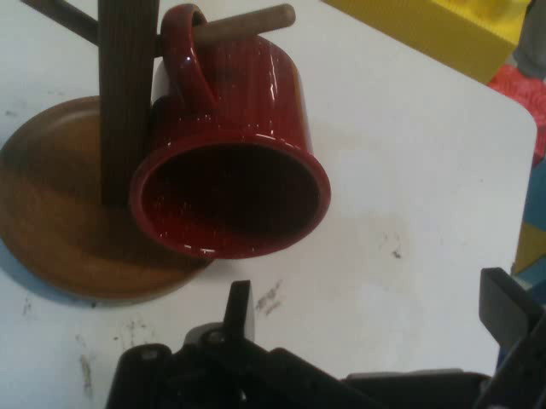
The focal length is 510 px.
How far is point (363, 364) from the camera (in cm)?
31.9
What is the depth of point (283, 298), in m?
0.33
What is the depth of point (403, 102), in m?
0.46
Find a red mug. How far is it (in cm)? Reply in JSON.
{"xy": [230, 183], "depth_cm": 30.9}
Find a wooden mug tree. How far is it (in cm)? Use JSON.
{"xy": [69, 162], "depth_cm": 32.4}
